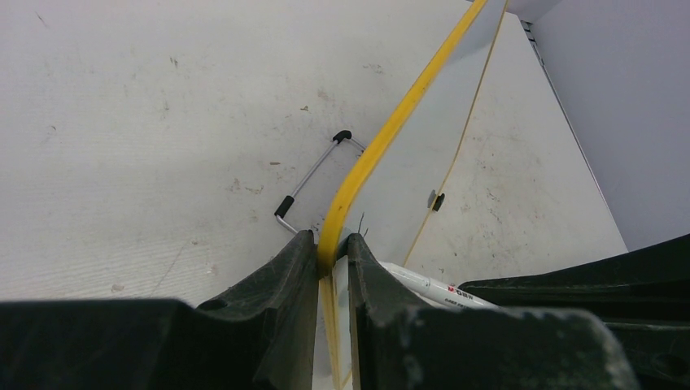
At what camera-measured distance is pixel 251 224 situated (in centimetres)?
36.5

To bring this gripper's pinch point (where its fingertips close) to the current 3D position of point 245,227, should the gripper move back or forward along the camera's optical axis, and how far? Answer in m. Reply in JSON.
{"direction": "forward", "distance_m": 0.213}

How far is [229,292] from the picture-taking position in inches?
3.32

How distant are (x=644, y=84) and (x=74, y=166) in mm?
985

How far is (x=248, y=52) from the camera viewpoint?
43.9cm

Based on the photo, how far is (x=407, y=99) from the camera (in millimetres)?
157

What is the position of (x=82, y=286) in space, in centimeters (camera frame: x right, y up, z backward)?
(-21.1, -7.1, -28.2)

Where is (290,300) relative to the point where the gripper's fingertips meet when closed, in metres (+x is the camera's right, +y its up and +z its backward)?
(-0.007, -0.006, 0.070)

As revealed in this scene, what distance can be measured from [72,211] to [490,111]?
25.22 inches

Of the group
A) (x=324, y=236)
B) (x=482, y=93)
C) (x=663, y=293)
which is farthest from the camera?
(x=482, y=93)

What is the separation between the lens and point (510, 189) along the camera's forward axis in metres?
0.598

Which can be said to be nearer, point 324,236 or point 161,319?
point 161,319

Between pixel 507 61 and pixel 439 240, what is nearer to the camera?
pixel 439 240

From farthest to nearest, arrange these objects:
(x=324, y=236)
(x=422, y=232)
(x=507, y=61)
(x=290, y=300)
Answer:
(x=507, y=61) > (x=422, y=232) > (x=324, y=236) > (x=290, y=300)

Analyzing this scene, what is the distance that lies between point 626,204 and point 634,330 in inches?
31.94

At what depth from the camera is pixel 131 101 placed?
35.0 centimetres

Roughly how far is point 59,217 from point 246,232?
155 millimetres

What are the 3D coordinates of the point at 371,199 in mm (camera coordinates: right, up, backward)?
(12, 0, -148)

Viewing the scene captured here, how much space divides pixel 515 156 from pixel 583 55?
403 millimetres

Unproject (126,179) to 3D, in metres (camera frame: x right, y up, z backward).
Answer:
(-0.201, 0.019, -0.324)

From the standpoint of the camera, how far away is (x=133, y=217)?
1.038 ft

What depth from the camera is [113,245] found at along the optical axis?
302mm

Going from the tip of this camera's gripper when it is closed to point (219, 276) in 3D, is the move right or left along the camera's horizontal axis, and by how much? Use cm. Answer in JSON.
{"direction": "left", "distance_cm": 11.2}

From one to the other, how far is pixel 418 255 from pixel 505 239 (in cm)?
18.3

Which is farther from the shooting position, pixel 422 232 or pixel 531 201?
pixel 531 201

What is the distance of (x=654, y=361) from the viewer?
0.135m

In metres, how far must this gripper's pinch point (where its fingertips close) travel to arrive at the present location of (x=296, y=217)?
0.248
